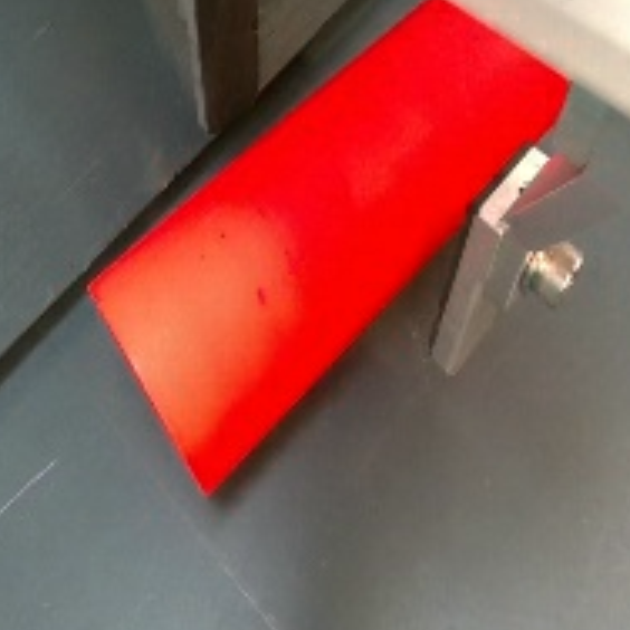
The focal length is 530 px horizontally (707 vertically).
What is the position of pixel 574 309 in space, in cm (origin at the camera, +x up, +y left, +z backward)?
(0.1, -8.3, -17.0)

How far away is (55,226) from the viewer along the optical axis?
0.160 m

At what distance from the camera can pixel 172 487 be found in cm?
14.8

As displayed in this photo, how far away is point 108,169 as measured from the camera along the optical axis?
0.167 meters

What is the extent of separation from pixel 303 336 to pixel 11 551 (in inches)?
3.70

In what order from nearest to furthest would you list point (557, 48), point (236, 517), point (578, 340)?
point (557, 48), point (236, 517), point (578, 340)

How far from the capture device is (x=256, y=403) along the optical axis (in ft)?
0.404

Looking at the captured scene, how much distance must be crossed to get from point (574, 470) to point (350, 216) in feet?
0.278

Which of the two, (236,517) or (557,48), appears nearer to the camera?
(557,48)

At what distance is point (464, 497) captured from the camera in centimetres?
14.7

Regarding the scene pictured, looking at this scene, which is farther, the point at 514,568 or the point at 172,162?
the point at 172,162

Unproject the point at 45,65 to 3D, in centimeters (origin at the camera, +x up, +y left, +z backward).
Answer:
(5.7, 8.2, -15.5)

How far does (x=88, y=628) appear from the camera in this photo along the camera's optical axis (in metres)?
0.134

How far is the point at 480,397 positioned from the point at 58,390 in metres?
0.129

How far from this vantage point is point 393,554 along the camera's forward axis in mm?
141

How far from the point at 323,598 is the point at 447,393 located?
0.058 meters

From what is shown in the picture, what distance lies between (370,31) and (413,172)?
0.344 ft

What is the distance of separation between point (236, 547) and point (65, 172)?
100 mm

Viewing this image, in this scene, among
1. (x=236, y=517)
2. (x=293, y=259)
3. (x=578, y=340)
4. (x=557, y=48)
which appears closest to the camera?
(x=557, y=48)

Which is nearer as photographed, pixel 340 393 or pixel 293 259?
pixel 293 259

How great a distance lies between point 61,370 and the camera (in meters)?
0.162

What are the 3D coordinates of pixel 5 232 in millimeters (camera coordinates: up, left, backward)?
(18, 92, -152)

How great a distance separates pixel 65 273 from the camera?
0.162m
